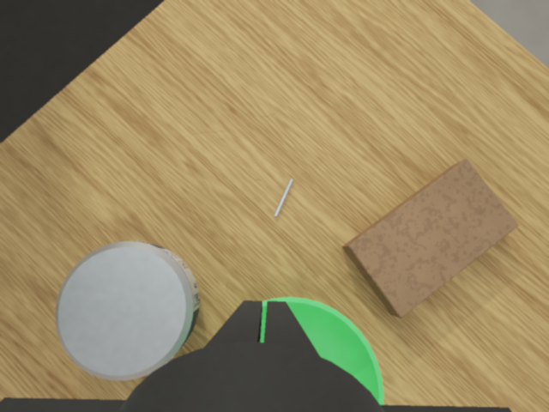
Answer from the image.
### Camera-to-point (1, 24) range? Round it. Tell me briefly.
56 centimetres from the camera.

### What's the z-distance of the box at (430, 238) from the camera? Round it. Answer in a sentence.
I'd estimate 26 centimetres.

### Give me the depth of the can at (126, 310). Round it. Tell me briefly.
About 23 centimetres.

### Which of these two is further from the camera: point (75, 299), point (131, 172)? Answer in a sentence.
Point (131, 172) is the more distant one.

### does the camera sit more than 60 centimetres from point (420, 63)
No.

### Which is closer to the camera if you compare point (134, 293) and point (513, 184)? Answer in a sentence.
Point (134, 293) is in front.

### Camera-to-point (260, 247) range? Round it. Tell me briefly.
Around 27 centimetres.

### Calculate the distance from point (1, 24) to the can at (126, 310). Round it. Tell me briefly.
Straight line: 58 centimetres.

